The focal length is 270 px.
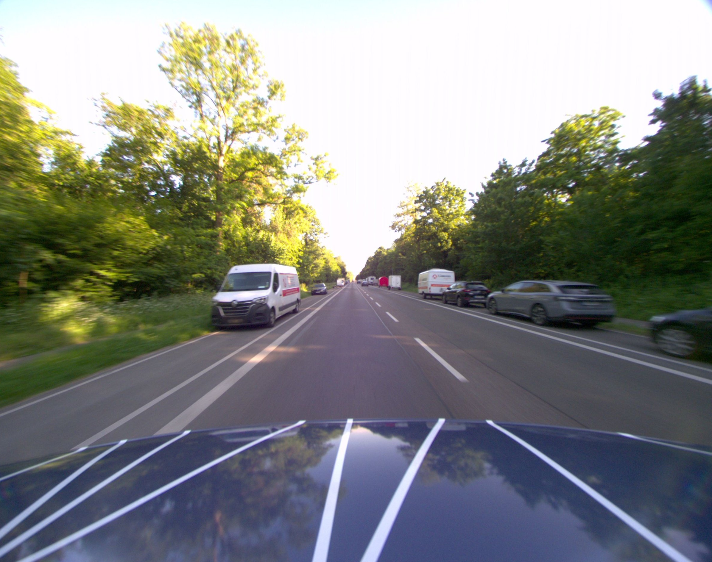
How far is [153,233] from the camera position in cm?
1329

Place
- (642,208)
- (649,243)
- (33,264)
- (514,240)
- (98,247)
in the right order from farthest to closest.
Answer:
(514,240)
(642,208)
(649,243)
(98,247)
(33,264)

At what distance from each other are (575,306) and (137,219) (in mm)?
17844

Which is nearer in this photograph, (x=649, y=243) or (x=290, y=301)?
(x=290, y=301)

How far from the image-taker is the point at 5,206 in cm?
814

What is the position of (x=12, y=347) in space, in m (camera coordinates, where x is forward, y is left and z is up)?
(6.83, 8.92, -1.73)

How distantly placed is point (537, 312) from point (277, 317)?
30.0 ft

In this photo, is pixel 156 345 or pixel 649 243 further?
pixel 649 243

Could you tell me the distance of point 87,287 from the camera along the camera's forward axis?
35.8 feet

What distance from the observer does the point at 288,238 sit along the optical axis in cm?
4797

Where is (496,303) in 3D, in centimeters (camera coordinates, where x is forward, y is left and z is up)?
(1182, -606, -95)

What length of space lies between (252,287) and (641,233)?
2030 centimetres

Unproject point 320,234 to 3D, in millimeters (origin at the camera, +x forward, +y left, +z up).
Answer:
(65474, 8642, 11227)

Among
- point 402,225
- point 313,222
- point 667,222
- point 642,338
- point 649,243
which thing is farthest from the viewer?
point 313,222

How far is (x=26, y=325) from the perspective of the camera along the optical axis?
8168 millimetres

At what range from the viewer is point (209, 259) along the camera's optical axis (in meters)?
18.5

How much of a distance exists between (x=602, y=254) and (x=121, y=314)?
24298 mm

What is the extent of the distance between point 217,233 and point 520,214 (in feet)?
73.5

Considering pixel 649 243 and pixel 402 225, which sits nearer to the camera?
pixel 649 243

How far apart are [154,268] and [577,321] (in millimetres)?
17197

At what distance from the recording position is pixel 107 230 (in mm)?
11143

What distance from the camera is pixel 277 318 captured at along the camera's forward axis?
10.3 m

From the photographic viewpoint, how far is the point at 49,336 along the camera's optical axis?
7.74 metres
